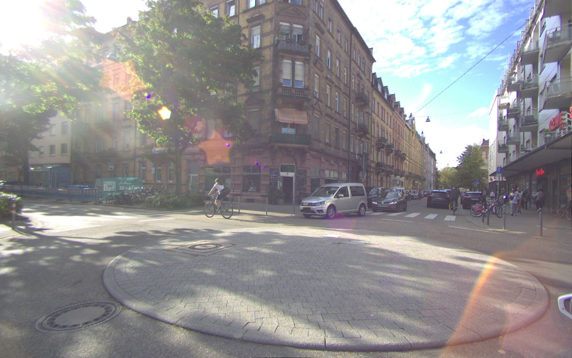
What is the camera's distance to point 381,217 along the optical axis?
14.1m

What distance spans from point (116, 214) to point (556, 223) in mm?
19394

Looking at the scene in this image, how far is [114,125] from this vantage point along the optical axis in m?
33.8

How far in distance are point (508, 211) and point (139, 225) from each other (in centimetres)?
2148

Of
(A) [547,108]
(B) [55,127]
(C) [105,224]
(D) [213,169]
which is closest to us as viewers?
(C) [105,224]

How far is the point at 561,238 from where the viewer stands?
362 inches

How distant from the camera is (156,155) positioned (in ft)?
96.3

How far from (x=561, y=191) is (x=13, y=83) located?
3169cm

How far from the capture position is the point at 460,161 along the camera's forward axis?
241 feet

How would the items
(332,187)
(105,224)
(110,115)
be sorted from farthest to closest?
(110,115) > (332,187) > (105,224)

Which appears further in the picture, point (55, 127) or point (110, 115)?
point (55, 127)

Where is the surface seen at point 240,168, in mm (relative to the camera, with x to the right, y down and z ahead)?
(-4014, -1056, 24509)

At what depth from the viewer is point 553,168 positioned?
19.5 m

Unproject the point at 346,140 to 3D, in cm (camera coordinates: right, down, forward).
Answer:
(649, -440, 3292)

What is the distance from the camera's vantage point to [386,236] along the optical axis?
8.15 meters

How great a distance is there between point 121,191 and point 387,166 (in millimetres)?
42565

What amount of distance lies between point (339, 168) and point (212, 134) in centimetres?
1353

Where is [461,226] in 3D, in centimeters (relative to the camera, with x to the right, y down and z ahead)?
(695, 173, 1173)

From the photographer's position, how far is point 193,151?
27601 millimetres

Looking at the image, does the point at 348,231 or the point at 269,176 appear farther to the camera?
the point at 269,176

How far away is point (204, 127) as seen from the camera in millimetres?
26891

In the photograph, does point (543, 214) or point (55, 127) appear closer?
point (543, 214)

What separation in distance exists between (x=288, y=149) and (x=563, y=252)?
18083 mm
